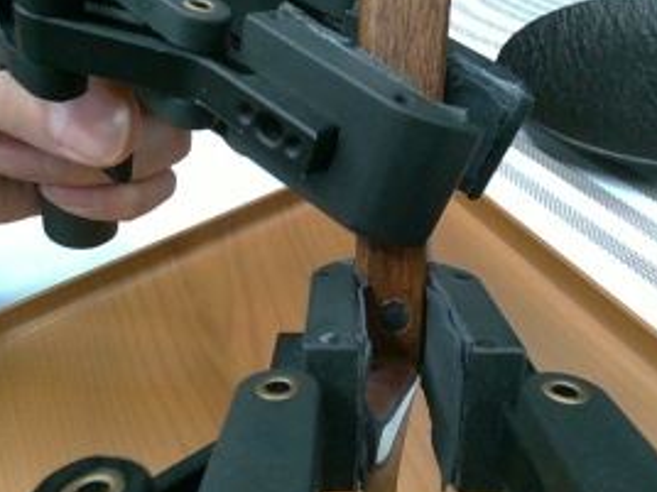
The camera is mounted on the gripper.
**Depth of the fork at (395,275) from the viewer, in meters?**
Around 0.085 meters.

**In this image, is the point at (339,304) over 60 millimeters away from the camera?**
Yep.

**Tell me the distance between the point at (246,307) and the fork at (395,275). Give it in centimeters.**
Around 17.7 centimeters.

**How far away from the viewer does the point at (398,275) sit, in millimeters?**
Around 85 millimeters.

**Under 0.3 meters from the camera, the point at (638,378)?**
Yep.

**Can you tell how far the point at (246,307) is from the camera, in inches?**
Around 10.0 inches.

